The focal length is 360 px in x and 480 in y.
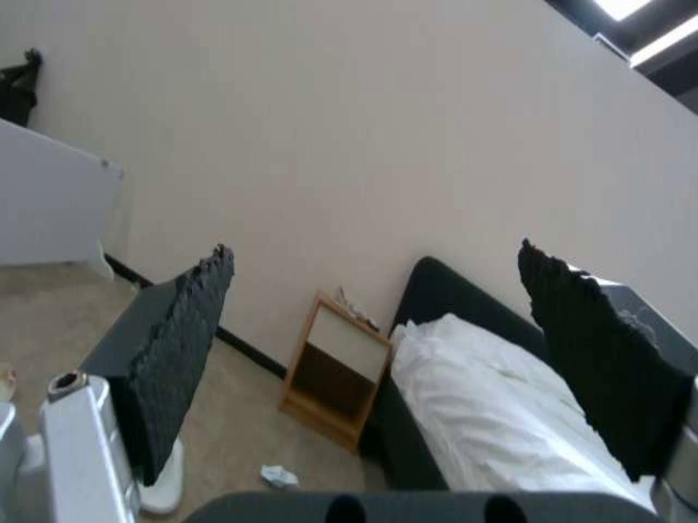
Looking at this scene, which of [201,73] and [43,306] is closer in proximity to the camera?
[43,306]

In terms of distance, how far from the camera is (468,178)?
6.567ft

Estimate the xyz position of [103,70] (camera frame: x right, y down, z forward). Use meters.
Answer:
(-1.313, -0.767, 1.883)

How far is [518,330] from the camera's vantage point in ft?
6.503

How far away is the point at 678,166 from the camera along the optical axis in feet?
6.799

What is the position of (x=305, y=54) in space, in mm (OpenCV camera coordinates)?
(-243, -844, 1926)

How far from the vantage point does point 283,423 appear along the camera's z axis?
155.5cm

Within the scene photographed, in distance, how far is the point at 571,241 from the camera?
2.059 metres

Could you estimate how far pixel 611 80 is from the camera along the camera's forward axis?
2.022 m

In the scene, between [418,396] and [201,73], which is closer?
[418,396]

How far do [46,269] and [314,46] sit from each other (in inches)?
58.30

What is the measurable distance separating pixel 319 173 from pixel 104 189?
1053 mm

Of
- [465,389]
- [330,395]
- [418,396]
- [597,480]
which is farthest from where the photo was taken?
[330,395]

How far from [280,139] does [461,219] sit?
3.486 ft

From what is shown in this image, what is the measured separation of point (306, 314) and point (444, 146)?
1.044m

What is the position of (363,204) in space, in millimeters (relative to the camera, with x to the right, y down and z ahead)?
(78, -237, 1972)

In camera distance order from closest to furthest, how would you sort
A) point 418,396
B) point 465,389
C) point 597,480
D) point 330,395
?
point 597,480 → point 465,389 → point 418,396 → point 330,395

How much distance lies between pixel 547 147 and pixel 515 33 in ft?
1.670

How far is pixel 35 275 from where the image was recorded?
55.65 inches

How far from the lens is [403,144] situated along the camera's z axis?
1.973m

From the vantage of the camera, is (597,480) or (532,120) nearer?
(597,480)

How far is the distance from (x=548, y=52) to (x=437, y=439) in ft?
5.974

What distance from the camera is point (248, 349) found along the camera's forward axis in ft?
6.373
